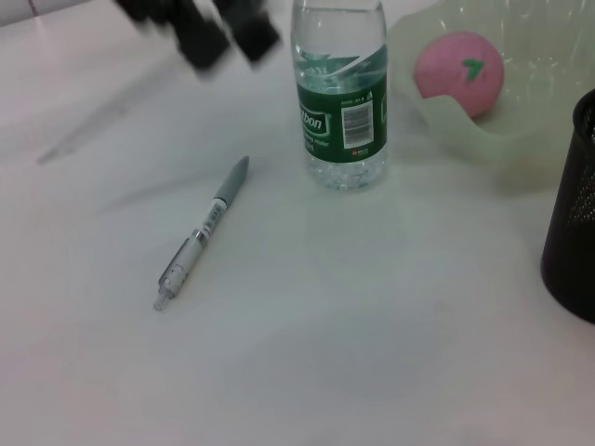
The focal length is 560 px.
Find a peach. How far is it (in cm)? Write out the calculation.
Position in the image: (458, 72)
Endpoints: (421, 53), (501, 87)
Size in the image = sqrt((501 - 421)^2 + (87 - 53)^2) = 87 px
Physical size: about 6.5 cm
Distance = focal length * physical size / size in the image = 560 * 6.5 / 87 = 41.8 cm
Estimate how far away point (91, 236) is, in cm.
40.3
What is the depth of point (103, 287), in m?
0.37
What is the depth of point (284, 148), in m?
0.46
